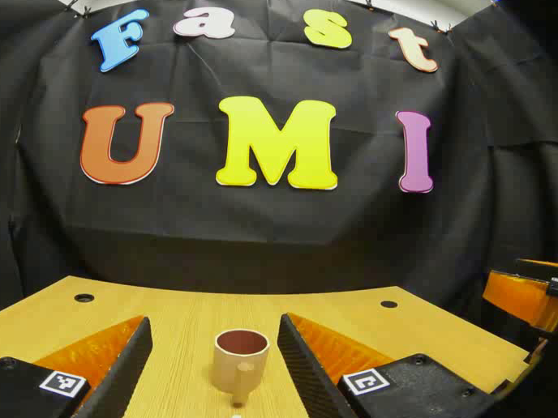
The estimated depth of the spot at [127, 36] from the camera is 62.7 centimetres.
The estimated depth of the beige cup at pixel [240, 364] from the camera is 25.7 centimetres.
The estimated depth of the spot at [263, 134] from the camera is 71.1 centimetres.
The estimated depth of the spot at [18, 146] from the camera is 48.6 centimetres.
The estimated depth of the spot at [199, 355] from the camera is 35.4 centimetres.
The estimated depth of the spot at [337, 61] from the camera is 80.7 centimetres.
